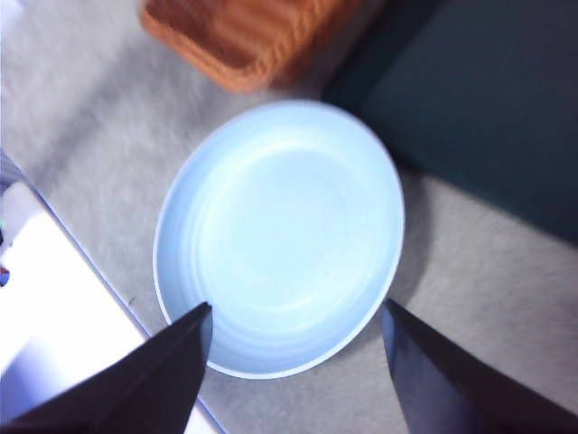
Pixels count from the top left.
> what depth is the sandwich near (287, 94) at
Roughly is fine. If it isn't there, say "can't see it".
can't see it
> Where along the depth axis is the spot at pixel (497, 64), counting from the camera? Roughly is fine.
273 mm.
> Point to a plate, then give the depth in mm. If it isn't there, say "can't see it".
(279, 234), 312 mm
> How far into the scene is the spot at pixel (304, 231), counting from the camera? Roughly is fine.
303 mm.
